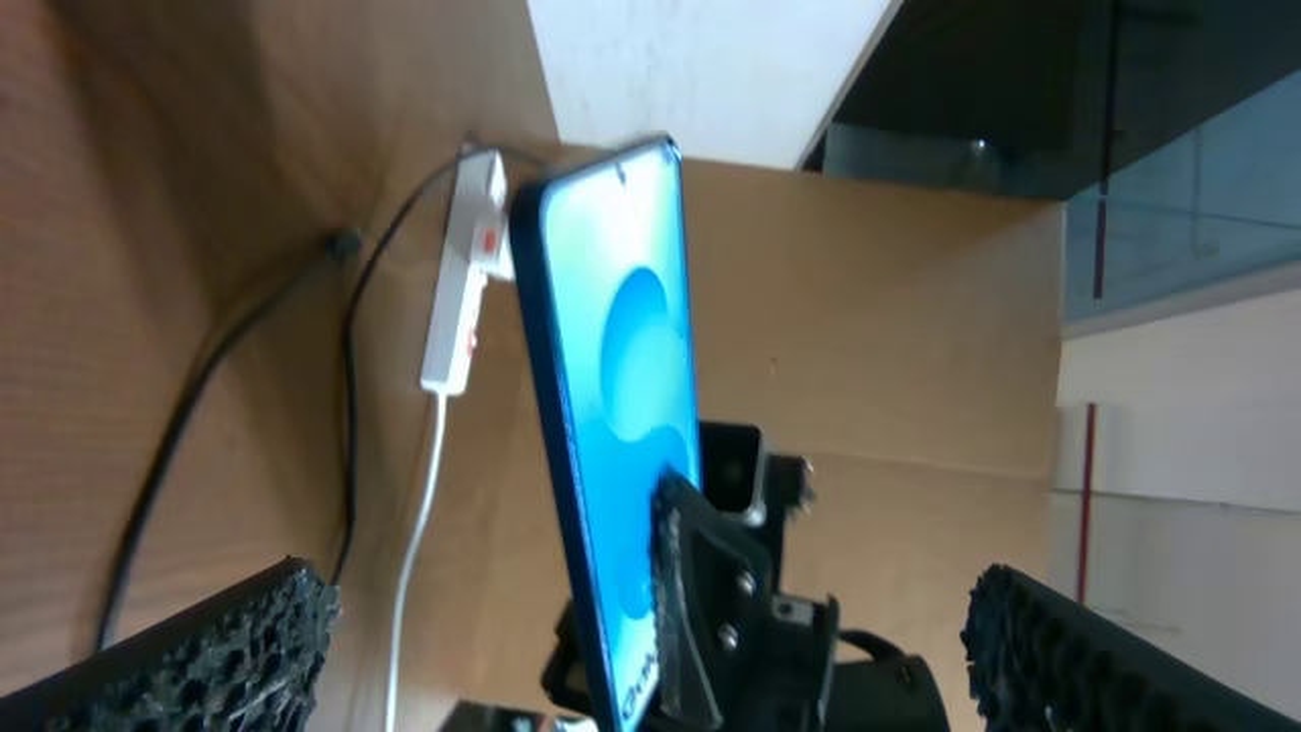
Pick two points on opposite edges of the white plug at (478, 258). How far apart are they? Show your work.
Actual size ≈ 20.7 cm
Endpoints: (454, 394), (498, 152)
Apparent size = sqrt((498 - 454)^2 + (394 - 152)^2) = 246 px
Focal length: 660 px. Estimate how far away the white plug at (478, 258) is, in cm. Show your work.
Distance = focal length * actual size / apparent size = 660 * 20.7 / 246 = 55.5 cm
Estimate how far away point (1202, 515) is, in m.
2.681
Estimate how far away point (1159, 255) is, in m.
2.095
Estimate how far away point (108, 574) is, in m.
0.230
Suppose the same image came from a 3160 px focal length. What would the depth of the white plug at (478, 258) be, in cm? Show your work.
Distance = focal length * actual size / apparent size = 3160 * 20.7 / 246 = 265.9 cm
